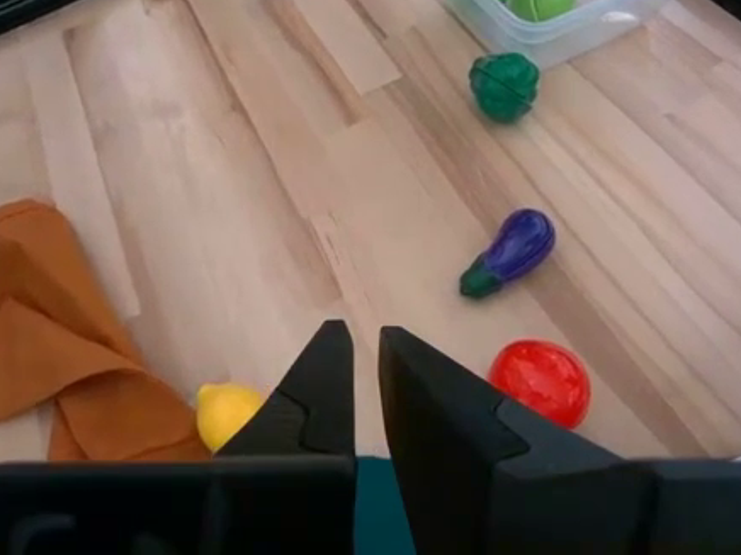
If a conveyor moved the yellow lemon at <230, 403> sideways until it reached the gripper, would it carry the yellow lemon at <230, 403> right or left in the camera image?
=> right
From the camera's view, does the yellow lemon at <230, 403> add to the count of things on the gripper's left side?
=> yes
